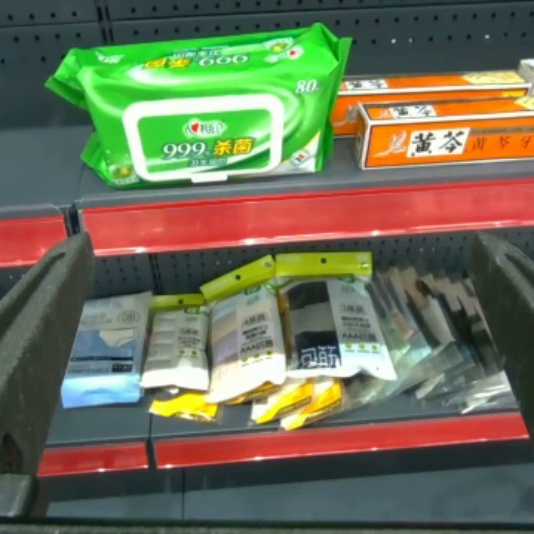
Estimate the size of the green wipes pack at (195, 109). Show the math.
Actual size ~ 17.5 cm
Endpoints: (92, 121), (335, 95)
Size in pixels = sqrt((335 - 92)**2 + (121 - 95)**2) = 244 px
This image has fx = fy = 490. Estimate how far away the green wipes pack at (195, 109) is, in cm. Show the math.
Distance from the camera = focal length * actual size / size in pixels = 490 * 17.5 / 244 = 35.1 cm
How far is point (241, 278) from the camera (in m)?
0.794
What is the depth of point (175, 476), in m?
0.885
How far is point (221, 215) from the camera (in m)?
0.397
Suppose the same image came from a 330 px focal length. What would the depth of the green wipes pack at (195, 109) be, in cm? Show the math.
Distance from the camera = focal length * actual size / size in pixels = 330 * 17.5 / 244 = 23.7 cm
